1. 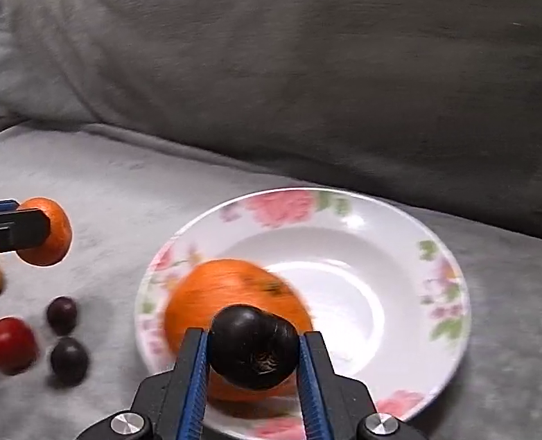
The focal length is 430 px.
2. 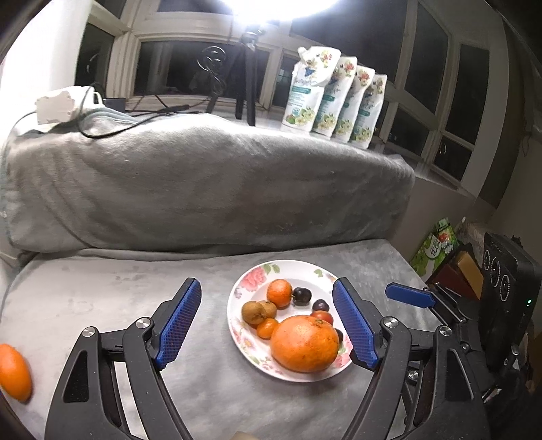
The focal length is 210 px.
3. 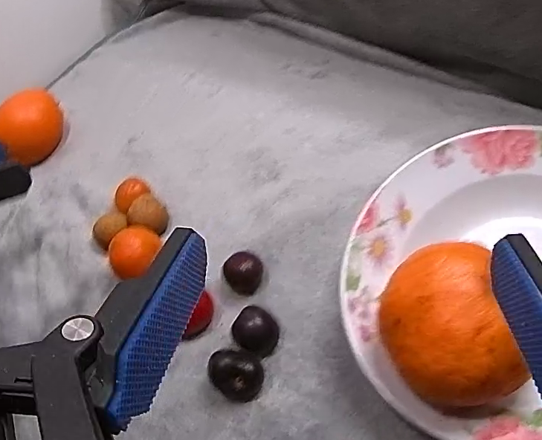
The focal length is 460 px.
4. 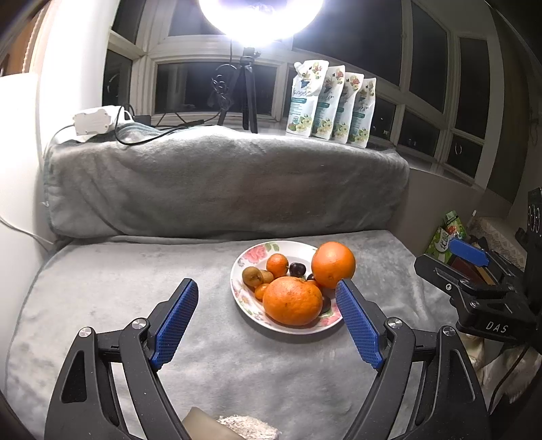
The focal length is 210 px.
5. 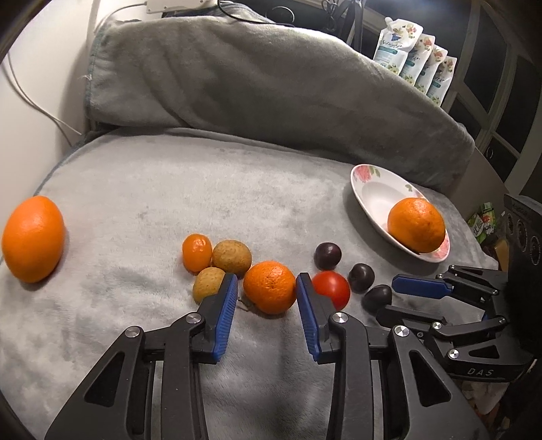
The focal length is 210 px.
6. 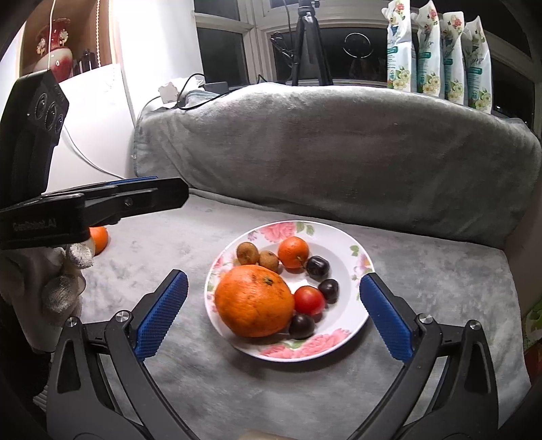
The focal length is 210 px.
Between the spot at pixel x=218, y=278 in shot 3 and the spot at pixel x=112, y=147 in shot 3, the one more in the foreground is the spot at pixel x=218, y=278 in shot 3.
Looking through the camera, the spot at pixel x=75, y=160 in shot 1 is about 16.0 inches away.
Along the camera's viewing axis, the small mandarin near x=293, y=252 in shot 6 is 9.1 inches out.
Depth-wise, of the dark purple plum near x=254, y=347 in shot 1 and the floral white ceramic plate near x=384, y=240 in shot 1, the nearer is the dark purple plum.
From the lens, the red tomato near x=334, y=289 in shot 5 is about 5.3 inches away.
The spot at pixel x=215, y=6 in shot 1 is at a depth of 11.7 inches.
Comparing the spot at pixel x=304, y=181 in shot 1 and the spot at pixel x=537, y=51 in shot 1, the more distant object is the spot at pixel x=304, y=181 in shot 1.
